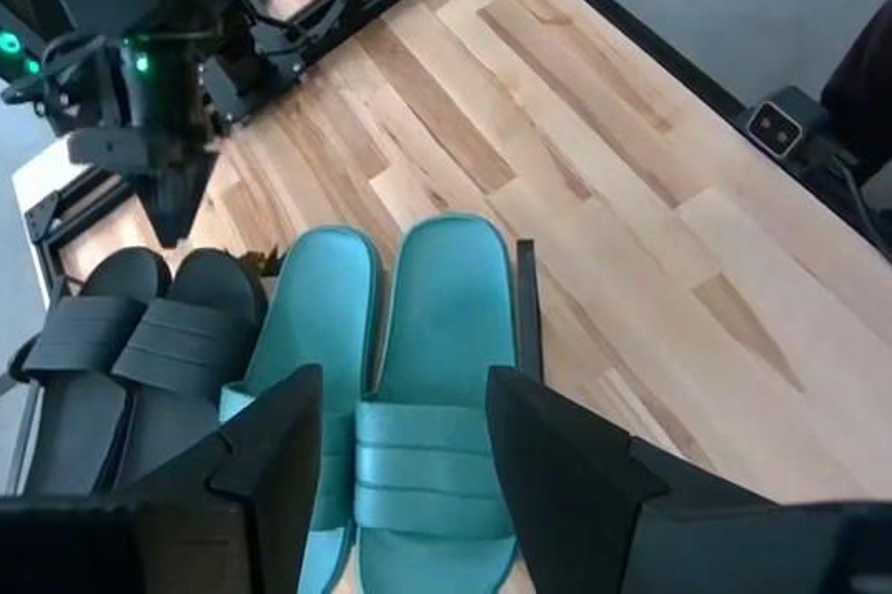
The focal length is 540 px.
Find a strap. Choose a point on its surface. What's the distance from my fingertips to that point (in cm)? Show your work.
Where the fingertips would meet: at (416, 393), depth ≈ 11.0 cm
Strap: at (426, 485), depth ≈ 30.9 cm
Ahead = object depth − fingertip depth = 30.9 − 11.0 = 19.9 cm
Right of the fingertips ≈ 2.4 cm
Down from the fingertips ≈ 8.8 cm
Total distance = √(ahead² + right² + down²) = √(19.9² + 2.4² + 8.8²) = 21.9 cm
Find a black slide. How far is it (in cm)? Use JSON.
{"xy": [190, 345], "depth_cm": 39.6}
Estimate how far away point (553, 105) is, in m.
0.576
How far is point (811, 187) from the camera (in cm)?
46.6
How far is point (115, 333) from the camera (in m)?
0.416
